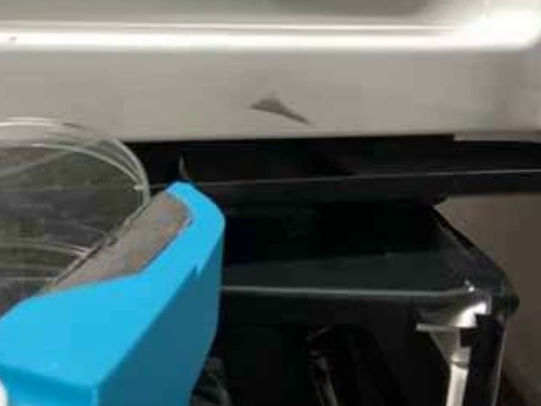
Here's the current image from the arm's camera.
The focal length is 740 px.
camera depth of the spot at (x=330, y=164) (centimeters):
27
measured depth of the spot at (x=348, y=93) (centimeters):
26
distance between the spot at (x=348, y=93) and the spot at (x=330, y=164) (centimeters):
3
